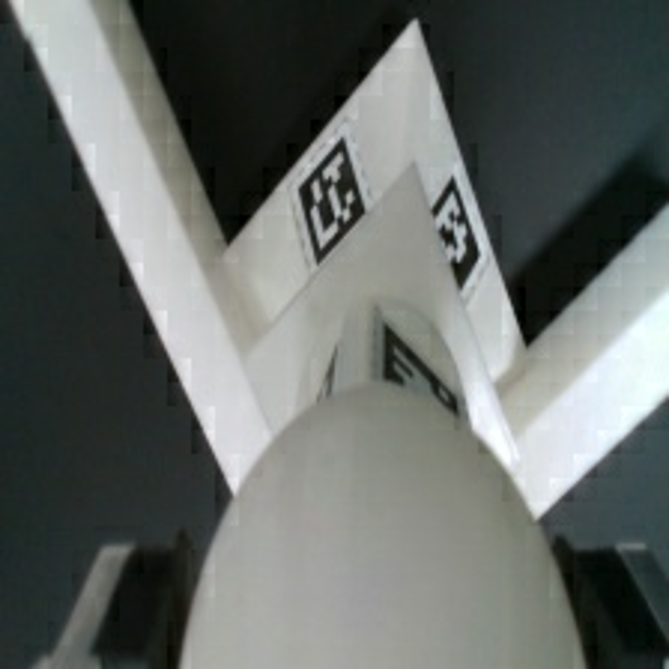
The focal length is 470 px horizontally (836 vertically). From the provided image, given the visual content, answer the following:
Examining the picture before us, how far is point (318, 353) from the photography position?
0.128 meters

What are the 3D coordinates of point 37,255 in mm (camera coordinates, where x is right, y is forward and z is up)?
(-124, 195, 17)

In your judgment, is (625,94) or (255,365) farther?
(625,94)

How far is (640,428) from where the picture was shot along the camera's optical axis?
196 mm

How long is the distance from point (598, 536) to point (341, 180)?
0.467 feet

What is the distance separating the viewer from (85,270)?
195mm

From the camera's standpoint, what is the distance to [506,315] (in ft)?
0.584

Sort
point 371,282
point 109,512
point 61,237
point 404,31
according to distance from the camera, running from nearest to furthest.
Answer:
point 371,282 → point 404,31 → point 61,237 → point 109,512

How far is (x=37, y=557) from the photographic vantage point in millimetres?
220

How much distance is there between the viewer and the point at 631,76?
0.173m

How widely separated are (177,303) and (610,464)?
178 mm

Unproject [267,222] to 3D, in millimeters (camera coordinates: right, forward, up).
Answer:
(-27, 179, 23)

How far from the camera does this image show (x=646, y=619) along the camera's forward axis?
0.252 ft

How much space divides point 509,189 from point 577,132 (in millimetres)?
27

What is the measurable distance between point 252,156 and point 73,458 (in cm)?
11.2

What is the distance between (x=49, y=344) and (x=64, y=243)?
27mm

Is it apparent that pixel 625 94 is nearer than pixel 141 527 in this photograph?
Yes

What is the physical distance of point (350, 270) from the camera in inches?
4.93

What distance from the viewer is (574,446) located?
165 mm

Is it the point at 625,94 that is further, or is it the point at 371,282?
the point at 625,94

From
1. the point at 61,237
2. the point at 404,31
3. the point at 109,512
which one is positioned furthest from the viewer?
the point at 109,512

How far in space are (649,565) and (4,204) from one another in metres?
0.225

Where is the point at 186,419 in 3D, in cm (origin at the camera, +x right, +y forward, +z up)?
(-6.6, 20.4, -2.2)
